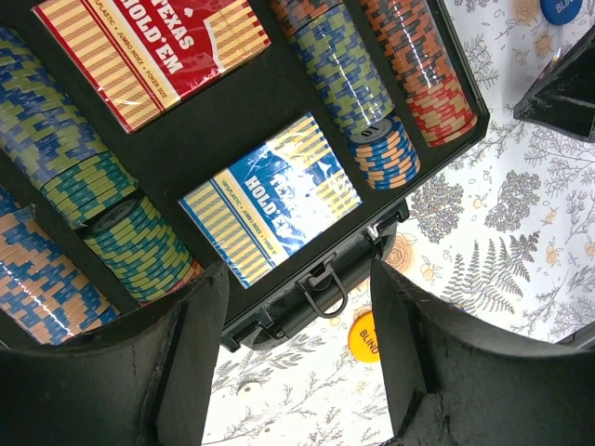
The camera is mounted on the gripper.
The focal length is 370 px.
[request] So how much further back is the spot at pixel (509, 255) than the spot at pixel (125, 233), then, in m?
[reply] 0.179 m
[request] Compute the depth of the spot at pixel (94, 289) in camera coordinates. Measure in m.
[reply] 0.196 m
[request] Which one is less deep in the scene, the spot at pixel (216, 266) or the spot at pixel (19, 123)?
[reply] the spot at pixel (216, 266)
